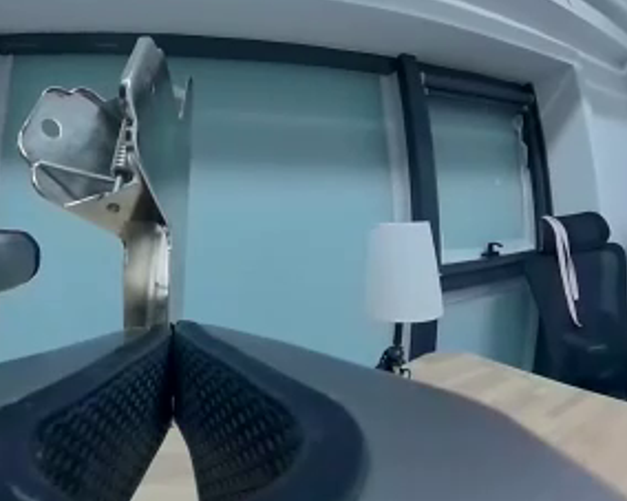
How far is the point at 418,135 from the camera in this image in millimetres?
1348

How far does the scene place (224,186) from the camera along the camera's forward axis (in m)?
1.106

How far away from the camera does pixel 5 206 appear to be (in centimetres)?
77.1

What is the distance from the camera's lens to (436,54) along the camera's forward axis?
1318 mm

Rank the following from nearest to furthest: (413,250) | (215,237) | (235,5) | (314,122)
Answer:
(413,250)
(235,5)
(215,237)
(314,122)

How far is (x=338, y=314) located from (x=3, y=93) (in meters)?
1.481

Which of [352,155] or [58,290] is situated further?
[352,155]

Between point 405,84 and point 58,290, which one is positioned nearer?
point 58,290

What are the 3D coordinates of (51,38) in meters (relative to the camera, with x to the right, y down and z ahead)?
(-0.823, -0.690, 0.715)

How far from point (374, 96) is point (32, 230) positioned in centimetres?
142.3

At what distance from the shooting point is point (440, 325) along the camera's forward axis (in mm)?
1560

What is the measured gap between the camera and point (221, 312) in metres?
1.134

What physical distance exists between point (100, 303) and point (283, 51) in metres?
1.108

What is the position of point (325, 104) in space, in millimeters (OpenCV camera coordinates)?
(73, -554, 1269)

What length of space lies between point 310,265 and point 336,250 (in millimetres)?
120

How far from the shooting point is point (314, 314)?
4.242 ft

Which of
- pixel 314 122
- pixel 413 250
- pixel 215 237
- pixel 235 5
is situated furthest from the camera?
pixel 314 122

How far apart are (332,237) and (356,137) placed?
403mm

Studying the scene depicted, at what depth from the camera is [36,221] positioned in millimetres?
827

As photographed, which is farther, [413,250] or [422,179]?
[422,179]

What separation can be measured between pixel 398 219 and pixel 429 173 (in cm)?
21.7

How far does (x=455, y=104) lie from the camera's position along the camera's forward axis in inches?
62.06

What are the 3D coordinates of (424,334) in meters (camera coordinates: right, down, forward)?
(0.444, 0.332, 1.430)
